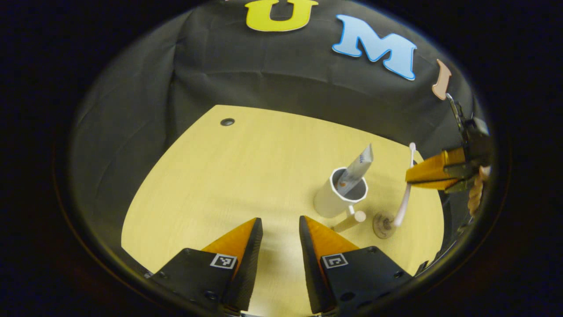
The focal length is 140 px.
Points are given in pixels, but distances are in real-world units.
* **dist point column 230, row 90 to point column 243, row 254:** 69.3cm.
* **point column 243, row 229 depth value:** 11.4cm.
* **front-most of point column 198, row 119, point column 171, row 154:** Point column 171, row 154.
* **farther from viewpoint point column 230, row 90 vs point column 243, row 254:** Point column 230, row 90.
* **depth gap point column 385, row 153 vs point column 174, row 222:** 27.2cm.
